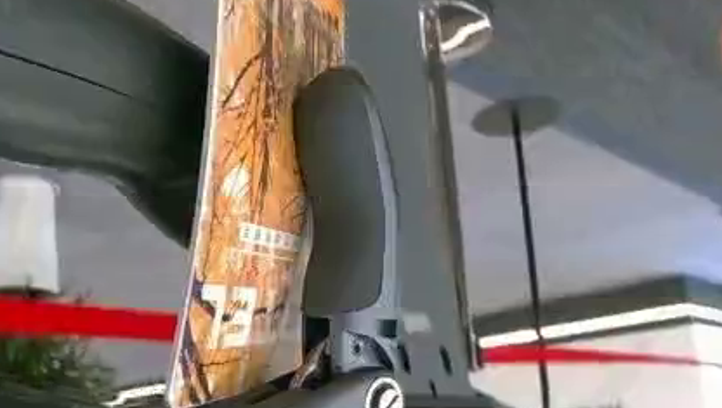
### distance from camera to point (441,14) (m)? Number only.
1.93

### In terms of distance to the camera, which is greater: point (603,311) or point (561,184)?
point (603,311)

### Tell me how much more distant point (537,167) is than point (105,322). Use m. Number only.
1.96

